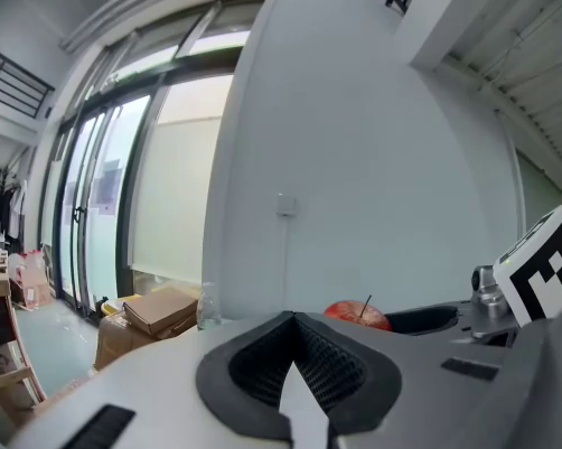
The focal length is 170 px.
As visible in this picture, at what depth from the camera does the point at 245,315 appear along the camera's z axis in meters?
0.69

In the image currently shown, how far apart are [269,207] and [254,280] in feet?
1.06

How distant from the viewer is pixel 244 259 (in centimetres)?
71.9

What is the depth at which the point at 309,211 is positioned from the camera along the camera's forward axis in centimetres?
72.0

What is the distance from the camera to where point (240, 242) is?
727 millimetres

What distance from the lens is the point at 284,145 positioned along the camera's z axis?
0.75 meters

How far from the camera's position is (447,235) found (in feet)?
2.17

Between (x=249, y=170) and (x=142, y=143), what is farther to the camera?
(x=142, y=143)

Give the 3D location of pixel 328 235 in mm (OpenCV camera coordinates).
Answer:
(204, 48, 705)

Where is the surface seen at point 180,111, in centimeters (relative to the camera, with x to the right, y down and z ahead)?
(-87.7, -98.3, 120.8)

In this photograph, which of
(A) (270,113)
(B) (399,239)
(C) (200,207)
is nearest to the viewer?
(B) (399,239)

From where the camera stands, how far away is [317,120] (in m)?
0.75

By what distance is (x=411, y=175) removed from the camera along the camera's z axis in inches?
27.54

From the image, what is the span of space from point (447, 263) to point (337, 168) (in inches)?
30.40

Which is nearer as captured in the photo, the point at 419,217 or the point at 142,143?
the point at 419,217

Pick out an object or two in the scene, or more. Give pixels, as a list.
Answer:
- apple (355, 311)

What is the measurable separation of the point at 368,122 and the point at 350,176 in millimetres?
333

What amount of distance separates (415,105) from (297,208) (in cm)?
98.3
